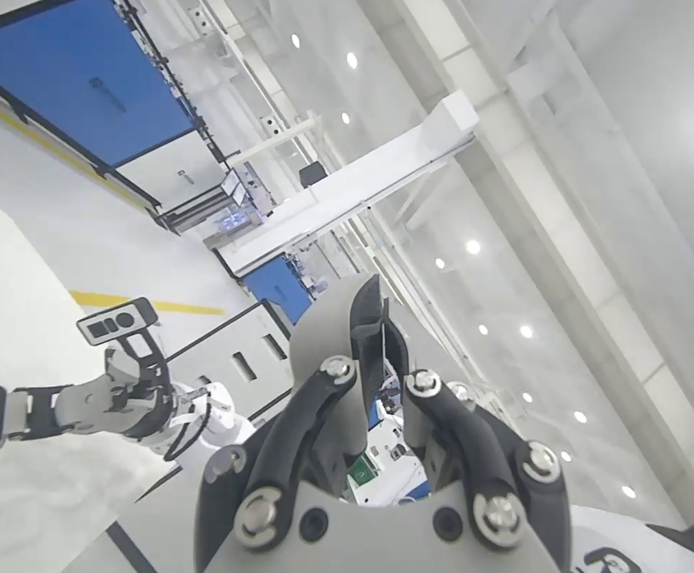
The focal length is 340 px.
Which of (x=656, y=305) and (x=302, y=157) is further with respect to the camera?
(x=302, y=157)

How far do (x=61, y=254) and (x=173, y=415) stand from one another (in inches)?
76.39

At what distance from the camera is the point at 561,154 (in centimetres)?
248.3

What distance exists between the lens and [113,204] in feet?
9.220

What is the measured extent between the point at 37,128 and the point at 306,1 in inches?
122.87

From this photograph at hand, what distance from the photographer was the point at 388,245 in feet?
16.957

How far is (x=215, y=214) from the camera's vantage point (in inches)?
162.66

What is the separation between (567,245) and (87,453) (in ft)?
10.302

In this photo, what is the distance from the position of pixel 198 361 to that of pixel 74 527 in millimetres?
958

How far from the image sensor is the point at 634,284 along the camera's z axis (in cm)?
244.5

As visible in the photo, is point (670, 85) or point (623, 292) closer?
point (670, 85)

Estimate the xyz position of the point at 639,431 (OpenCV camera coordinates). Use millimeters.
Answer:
(3013, 1491, 2944)

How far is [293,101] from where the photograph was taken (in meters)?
4.800

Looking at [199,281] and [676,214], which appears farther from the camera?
[199,281]

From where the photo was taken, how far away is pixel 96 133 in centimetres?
253.4

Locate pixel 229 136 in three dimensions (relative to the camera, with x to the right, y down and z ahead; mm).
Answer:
(-1537, -1977, 4455)

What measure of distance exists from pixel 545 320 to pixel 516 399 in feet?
6.308

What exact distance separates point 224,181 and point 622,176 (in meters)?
3.710

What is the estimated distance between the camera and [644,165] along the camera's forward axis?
197.1 centimetres

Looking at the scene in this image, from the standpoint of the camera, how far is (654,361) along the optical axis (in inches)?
98.88

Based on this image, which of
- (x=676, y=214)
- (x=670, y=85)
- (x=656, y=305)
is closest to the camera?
(x=670, y=85)

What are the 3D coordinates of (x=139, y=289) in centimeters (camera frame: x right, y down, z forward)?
(-142.7, 2.4, 235.2)

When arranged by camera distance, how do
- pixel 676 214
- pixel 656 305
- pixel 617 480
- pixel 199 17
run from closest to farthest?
1. pixel 676 214
2. pixel 656 305
3. pixel 617 480
4. pixel 199 17
